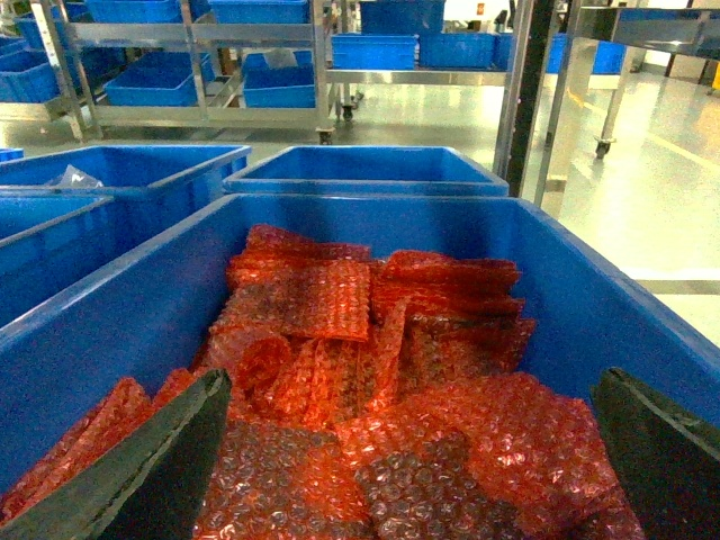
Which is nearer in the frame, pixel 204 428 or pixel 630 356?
pixel 204 428

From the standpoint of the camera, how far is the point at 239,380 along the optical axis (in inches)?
12.22

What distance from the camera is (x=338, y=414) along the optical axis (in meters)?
0.296

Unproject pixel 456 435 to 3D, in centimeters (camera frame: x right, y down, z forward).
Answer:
(4.9, 8.5, 24.7)

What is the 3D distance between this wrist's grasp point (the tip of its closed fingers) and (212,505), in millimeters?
156

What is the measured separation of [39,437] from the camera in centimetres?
22.6

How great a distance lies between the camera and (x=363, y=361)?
351mm

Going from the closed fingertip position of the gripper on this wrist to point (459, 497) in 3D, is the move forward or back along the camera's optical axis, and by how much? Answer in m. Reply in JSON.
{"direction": "forward", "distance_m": 0.113}

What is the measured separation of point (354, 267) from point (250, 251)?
11.8 cm

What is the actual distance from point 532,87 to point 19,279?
723 millimetres

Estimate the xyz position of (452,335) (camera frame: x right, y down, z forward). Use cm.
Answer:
(7.9, 5.0, 41.3)

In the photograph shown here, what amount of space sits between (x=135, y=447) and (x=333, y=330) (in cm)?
30.0

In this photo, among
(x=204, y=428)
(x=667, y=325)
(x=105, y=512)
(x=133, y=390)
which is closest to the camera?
(x=105, y=512)

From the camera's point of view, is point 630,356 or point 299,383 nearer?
point 630,356

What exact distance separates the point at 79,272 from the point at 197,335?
17.1 cm

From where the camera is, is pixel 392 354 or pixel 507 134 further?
pixel 507 134

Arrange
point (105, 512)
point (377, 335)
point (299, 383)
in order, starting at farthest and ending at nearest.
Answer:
point (377, 335), point (299, 383), point (105, 512)

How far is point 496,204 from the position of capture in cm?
51.3

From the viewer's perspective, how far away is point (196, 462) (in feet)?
0.271

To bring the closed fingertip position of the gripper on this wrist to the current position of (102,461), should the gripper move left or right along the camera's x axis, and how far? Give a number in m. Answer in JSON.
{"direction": "left", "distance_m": 0.049}

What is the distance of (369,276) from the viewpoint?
455 millimetres

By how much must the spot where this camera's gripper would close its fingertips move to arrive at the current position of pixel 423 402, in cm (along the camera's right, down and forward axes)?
(2.6, 5.1, 17.4)

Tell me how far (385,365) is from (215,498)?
15.8 cm

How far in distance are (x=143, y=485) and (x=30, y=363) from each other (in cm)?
20.5

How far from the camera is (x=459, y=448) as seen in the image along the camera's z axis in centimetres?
24.0

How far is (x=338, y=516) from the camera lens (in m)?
0.208

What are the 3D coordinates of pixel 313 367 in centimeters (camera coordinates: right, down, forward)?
(-3.9, 6.4, 33.2)
